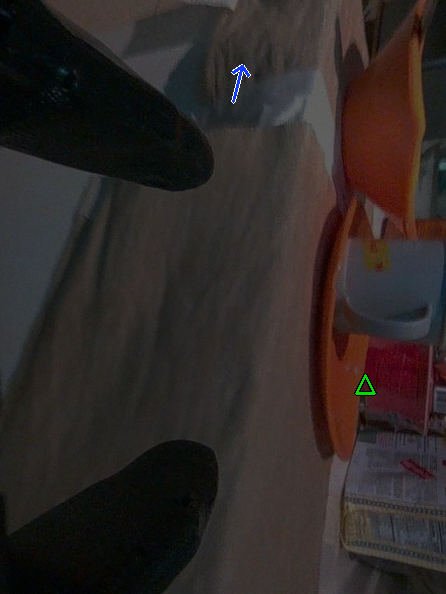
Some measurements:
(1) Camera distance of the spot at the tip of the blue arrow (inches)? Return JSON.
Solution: {"estimate_in": 11.8}
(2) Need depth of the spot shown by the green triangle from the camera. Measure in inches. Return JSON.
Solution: {"estimate_in": 19.5}
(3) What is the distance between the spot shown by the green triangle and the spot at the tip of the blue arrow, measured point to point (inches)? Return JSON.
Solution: {"estimate_in": 14.8}
